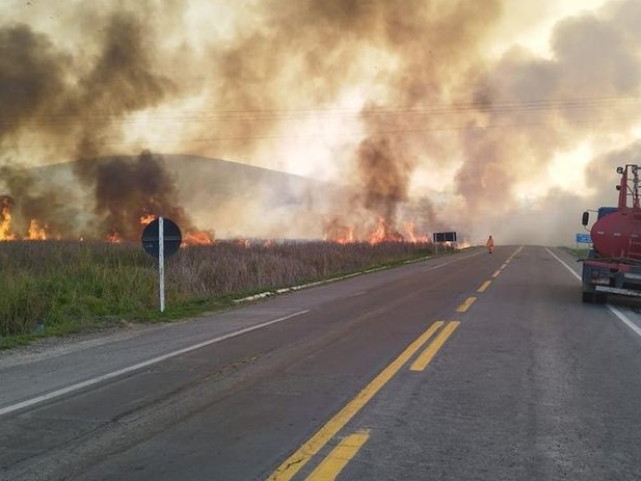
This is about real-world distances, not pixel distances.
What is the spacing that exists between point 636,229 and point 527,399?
966 cm

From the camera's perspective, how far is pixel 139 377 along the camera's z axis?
6.47 m

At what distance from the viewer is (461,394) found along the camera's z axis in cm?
555

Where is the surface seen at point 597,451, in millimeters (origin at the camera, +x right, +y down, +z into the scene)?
(2001, 1521, 4065)

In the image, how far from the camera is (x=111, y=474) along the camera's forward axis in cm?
380

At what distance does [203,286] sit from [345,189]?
3298 centimetres

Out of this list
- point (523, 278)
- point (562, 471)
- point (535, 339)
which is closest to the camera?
point (562, 471)

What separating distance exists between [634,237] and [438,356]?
842 centimetres

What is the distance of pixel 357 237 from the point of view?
4409 centimetres

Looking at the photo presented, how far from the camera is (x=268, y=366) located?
6884 mm

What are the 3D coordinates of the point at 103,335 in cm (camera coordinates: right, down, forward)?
(-356, 156, 981)

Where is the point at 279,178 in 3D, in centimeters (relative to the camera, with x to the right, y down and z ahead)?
(-523, -821, 7656)

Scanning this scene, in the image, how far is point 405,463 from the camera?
3842 mm

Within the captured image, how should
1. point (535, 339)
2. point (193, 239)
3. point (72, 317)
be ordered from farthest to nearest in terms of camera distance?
point (193, 239) > point (72, 317) > point (535, 339)

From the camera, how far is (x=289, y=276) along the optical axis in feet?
66.0

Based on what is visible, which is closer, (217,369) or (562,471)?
(562,471)

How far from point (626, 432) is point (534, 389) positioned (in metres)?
1.32

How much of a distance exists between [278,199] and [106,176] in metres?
30.9

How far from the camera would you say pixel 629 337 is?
353 inches

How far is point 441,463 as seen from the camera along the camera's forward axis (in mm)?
3839

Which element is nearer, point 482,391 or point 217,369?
point 482,391

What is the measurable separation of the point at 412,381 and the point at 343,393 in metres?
0.84

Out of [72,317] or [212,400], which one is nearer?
[212,400]
